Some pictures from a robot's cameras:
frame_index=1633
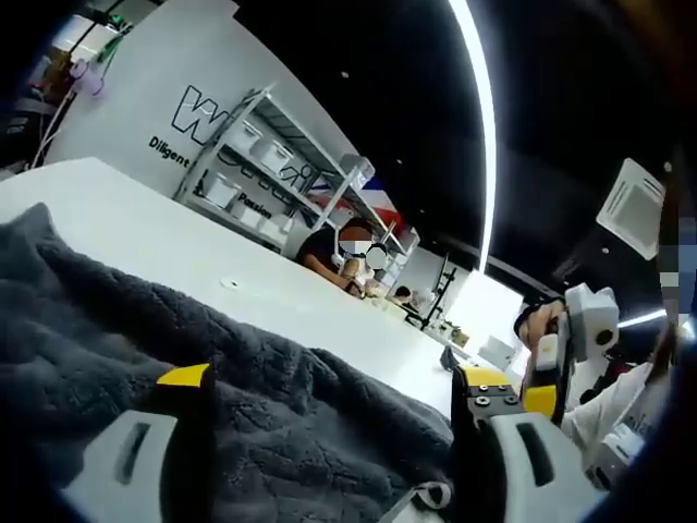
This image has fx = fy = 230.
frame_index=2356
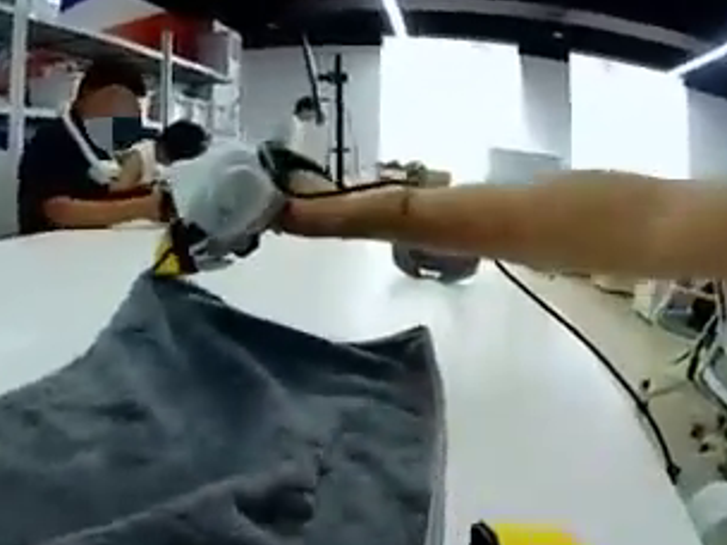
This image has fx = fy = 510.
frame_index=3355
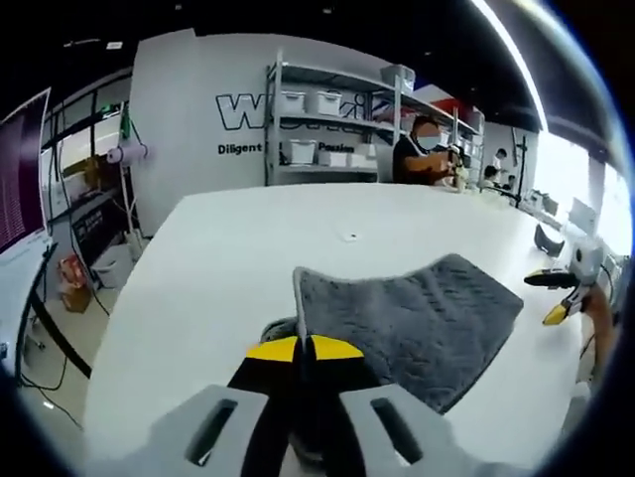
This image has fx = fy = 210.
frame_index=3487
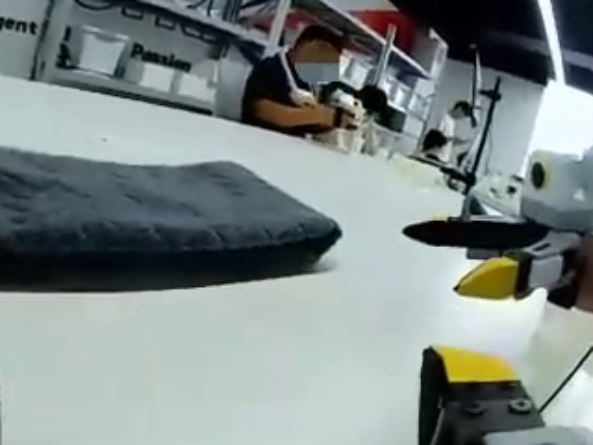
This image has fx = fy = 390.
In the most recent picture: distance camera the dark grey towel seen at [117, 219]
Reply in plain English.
Roughly 0.23 m.
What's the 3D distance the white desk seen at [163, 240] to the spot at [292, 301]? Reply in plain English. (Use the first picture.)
Estimated: 0.31 m.
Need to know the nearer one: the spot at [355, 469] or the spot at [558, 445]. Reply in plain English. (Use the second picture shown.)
Looks like the spot at [355, 469].
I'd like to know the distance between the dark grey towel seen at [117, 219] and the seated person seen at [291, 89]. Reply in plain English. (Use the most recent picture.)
About 1.58 m.
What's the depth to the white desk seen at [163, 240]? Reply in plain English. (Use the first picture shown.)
Approximately 0.32 m.
